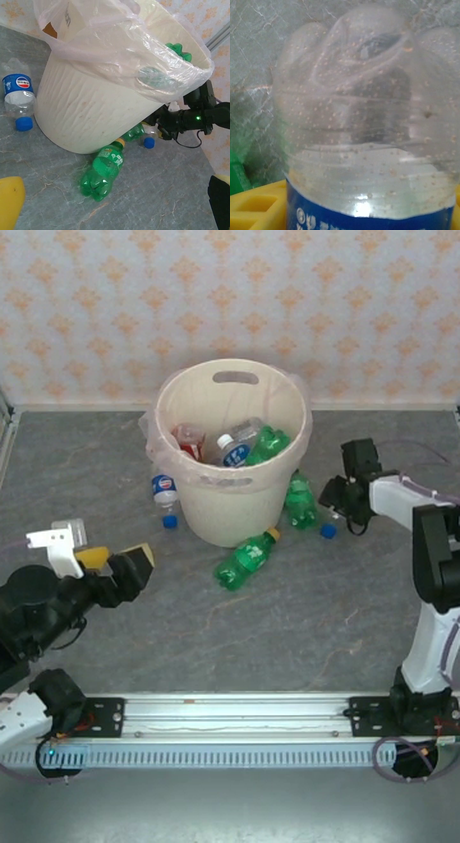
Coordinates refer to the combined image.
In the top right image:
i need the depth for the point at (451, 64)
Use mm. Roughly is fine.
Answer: 85
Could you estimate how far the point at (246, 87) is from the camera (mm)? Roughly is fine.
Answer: 130
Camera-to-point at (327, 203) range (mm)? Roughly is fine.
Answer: 55
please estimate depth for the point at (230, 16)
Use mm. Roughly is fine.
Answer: 131
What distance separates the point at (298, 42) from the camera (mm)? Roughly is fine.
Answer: 113
